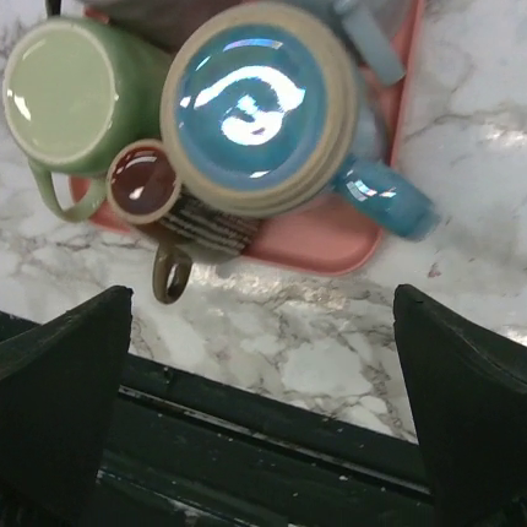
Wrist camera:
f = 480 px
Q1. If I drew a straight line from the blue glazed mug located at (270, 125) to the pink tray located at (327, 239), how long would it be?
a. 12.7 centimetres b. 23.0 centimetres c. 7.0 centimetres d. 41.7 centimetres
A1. a.

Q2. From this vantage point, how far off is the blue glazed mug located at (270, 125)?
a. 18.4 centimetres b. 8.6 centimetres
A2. a.

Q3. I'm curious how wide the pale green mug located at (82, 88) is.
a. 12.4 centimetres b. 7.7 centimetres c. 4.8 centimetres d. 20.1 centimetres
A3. b.

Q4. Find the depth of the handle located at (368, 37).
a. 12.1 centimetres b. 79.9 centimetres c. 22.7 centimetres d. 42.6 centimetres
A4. c.

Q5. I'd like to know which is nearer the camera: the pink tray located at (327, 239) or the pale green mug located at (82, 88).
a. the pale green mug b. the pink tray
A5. a.

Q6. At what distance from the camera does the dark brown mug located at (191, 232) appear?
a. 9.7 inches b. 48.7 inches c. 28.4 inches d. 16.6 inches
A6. a.

